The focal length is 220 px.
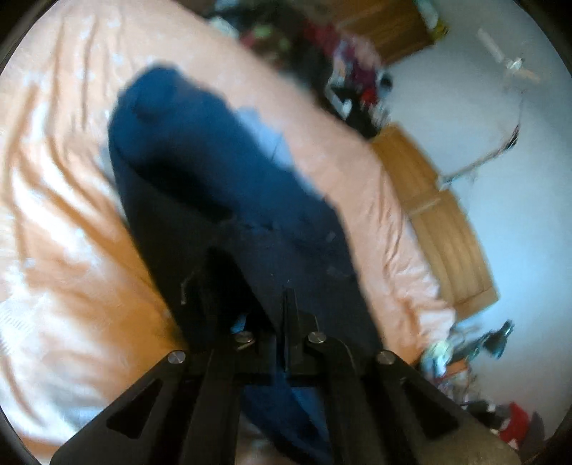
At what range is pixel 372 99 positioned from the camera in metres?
1.487

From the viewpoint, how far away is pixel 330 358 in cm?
6.7

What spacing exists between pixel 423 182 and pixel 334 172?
90.7 cm

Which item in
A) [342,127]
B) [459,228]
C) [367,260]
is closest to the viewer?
[367,260]

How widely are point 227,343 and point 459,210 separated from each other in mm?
1501

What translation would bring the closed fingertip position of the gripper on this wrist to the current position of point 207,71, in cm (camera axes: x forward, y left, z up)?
(24.2, 17.4, 41.4)

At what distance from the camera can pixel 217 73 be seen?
0.404 m

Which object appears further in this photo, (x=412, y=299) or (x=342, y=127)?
(x=342, y=127)

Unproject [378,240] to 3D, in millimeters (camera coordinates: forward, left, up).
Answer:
(808, -368, -14)

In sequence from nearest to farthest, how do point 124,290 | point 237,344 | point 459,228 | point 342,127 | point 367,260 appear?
point 237,344, point 124,290, point 367,260, point 459,228, point 342,127

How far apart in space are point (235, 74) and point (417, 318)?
3.210ft

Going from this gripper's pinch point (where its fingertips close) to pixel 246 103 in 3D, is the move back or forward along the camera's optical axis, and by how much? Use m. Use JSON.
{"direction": "forward", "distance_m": 0.321}

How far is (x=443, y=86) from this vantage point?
123.9cm

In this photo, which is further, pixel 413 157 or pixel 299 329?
pixel 413 157

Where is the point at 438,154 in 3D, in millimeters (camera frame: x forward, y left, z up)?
(1232, -1124, 606)

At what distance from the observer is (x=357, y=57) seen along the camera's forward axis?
4.273ft

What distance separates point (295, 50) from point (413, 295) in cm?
168.5

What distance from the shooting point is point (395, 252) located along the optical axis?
837mm

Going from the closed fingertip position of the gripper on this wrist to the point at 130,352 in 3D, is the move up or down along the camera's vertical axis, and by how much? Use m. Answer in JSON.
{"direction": "down", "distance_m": 0.031}

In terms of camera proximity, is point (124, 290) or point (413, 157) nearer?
point (124, 290)

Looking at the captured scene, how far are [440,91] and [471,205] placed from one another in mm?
1142

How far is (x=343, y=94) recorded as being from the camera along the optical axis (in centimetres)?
138.0

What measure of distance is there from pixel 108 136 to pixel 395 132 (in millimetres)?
1865

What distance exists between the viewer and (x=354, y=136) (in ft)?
4.366

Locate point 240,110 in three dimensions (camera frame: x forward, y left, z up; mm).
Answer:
(393, 90, 261)

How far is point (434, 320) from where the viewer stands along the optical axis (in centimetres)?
66.9

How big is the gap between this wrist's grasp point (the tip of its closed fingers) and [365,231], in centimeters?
68.7
